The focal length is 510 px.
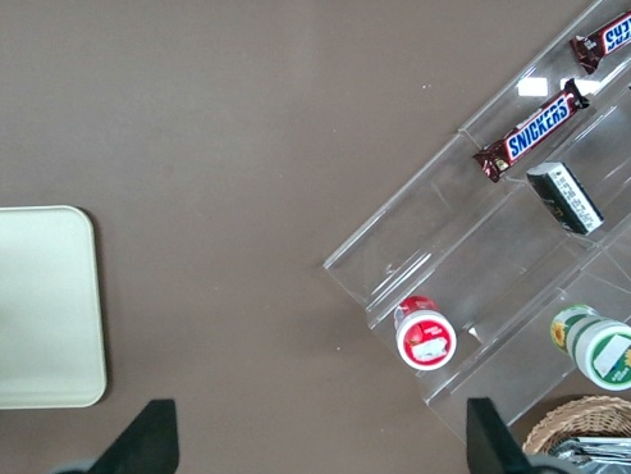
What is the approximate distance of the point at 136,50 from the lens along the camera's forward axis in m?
0.619

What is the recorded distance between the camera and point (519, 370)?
0.541 meters

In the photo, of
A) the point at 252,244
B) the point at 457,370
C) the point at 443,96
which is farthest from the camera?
the point at 252,244

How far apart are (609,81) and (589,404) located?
379 millimetres

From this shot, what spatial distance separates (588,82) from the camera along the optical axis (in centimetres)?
55.8

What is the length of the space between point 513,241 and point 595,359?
0.243 metres

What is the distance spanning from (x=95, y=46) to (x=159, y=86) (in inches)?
3.42

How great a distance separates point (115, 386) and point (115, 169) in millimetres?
274

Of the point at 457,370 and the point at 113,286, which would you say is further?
the point at 113,286

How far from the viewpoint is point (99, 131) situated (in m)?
0.635

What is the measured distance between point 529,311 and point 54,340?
1.893 feet

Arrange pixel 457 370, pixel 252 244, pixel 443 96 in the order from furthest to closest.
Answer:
pixel 252 244, pixel 443 96, pixel 457 370

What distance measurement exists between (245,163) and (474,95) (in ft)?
0.935

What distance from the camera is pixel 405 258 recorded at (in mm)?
615

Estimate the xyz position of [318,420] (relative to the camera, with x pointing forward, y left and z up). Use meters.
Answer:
(0.650, -0.004, -0.233)

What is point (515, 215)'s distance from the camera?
59.2cm

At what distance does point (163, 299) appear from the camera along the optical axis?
2.140ft

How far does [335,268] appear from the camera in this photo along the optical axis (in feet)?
2.044

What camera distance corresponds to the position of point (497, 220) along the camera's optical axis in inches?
23.35

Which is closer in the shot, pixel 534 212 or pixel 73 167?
pixel 534 212

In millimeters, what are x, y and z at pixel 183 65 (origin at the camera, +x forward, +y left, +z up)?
(614, 155, 202)

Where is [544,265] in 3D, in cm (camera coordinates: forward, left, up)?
(59.4, -27.6, -3.5)

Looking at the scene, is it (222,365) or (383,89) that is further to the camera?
(222,365)
